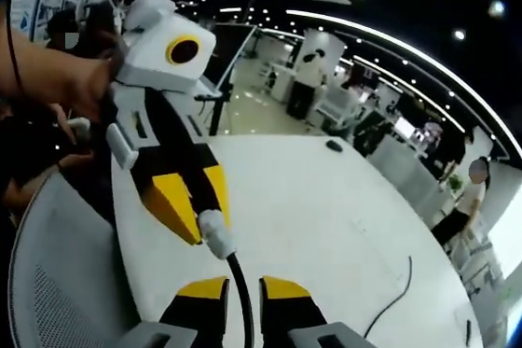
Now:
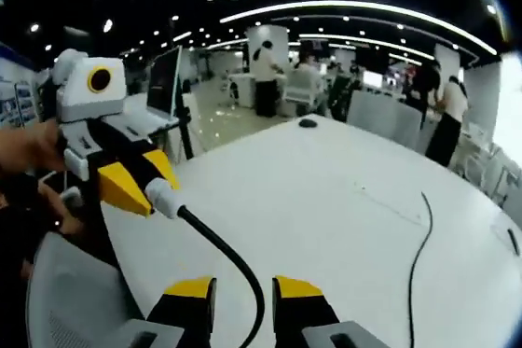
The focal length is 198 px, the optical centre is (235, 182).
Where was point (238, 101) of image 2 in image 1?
[270, 91]
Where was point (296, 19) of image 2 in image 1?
[359, 41]
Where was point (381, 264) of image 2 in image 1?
[354, 307]
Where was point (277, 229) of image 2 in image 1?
[280, 241]
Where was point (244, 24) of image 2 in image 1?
[307, 23]
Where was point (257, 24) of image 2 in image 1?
[320, 29]
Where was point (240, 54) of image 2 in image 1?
[290, 48]
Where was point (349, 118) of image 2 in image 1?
[370, 156]
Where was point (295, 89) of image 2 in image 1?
[330, 104]
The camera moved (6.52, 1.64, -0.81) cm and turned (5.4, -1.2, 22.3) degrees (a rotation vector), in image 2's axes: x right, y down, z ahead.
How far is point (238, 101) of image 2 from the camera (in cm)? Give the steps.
In image 1: (270, 91)
Lens distortion: too large to triangulate
Estimated depth: about 435.6 cm
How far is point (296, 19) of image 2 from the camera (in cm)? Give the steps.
In image 1: (359, 41)
Lens distortion: too large to triangulate
Estimated depth: about 436.4 cm
